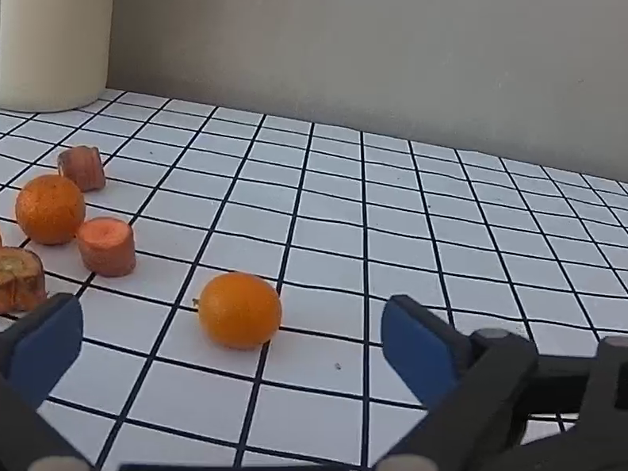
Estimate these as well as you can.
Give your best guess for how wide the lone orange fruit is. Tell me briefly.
About 37 mm, judging by the image.
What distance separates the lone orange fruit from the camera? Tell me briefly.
Looks like 249 mm.
